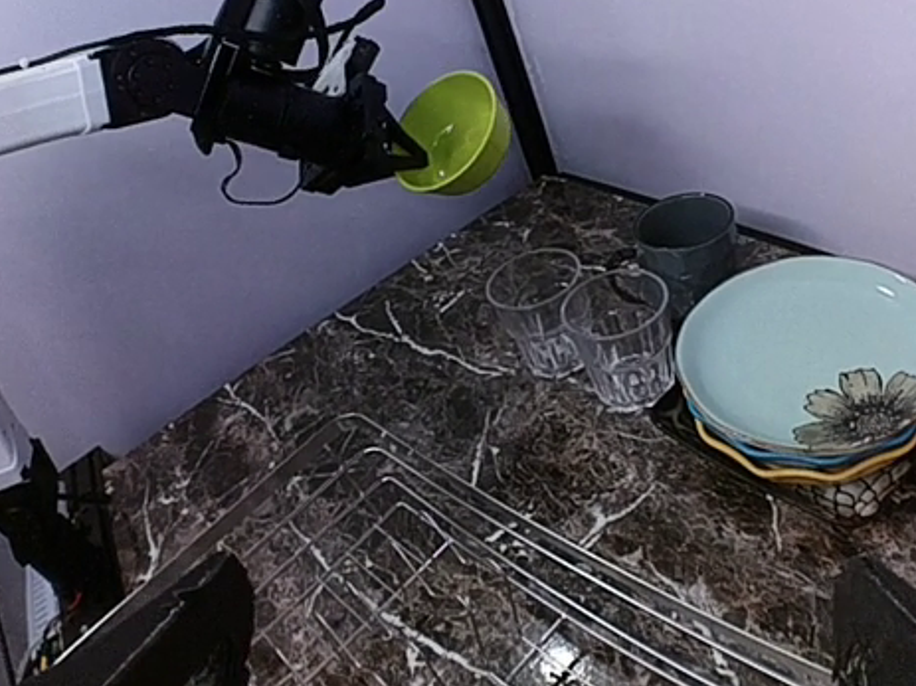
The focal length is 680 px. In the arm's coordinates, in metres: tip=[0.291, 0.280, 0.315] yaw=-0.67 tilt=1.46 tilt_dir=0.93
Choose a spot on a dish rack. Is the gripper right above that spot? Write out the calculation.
Dish rack: pixel (422, 605)
Going straight down, the gripper lands: below the image
Offset right in the image: about -0.174 m
Offset up in the image: about 0.182 m
Image right, in the arm's axes = (cos(yaw), sin(yaw)) = (cos(-0.67), sin(-0.67)) = (0.784, -0.621)
Image up, in the arm's axes = (-sin(yaw), cos(yaw)) = (0.621, 0.784)
Move = offset right * image right + offset up * image up = -0.174 * (0.784, -0.621) + 0.182 * (0.621, 0.784) = (-0.023, 0.251) m
Goal = tip + move = (0.291, 0.280) + (-0.023, 0.251) = (0.268, 0.531) m
Length of the move = sqrt((-0.023)^2 + 0.251^2) = 0.252 m
Lined up (within 0.02 m)? 0.252 >= 0.02, so no
